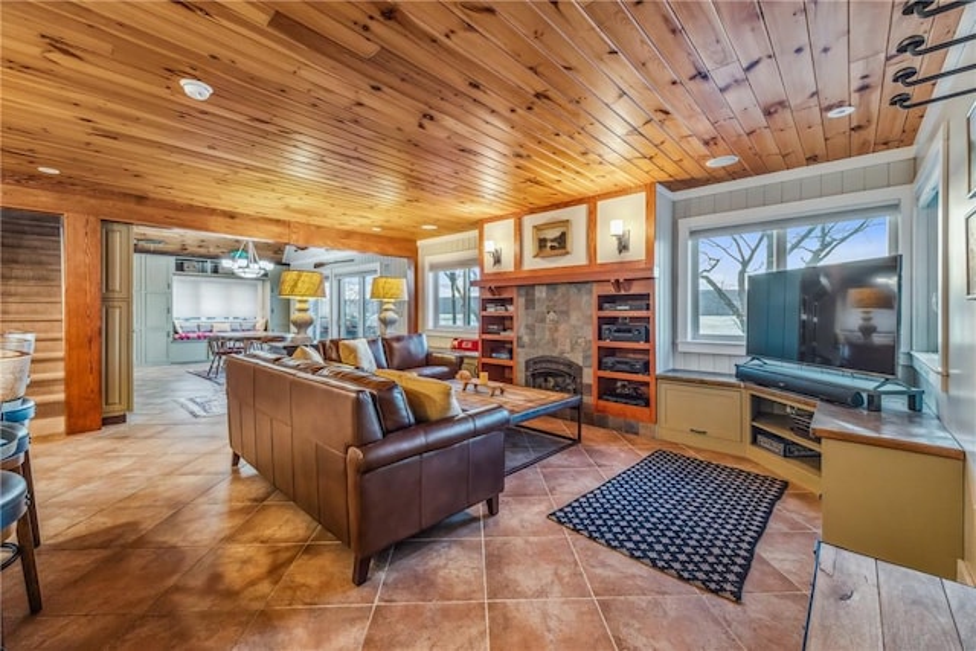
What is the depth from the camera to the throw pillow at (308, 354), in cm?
347.5
